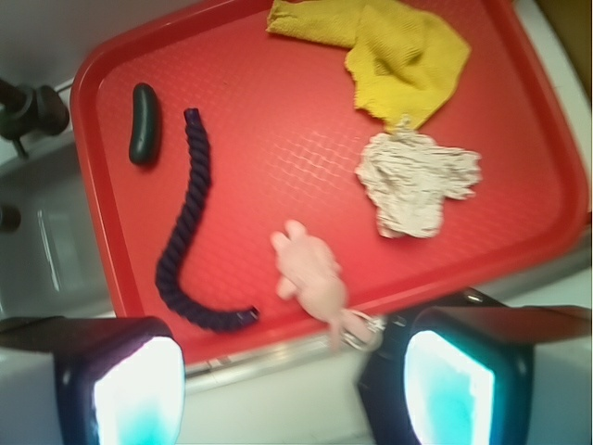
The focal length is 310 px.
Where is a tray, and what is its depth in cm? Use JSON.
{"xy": [519, 139], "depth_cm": 25.5}
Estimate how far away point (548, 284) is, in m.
0.247
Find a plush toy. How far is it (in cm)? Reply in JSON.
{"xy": [310, 269], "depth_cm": 24.5}
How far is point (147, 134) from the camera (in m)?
0.270
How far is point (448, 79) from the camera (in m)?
0.260
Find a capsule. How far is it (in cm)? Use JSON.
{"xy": [144, 123], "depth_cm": 27.0}
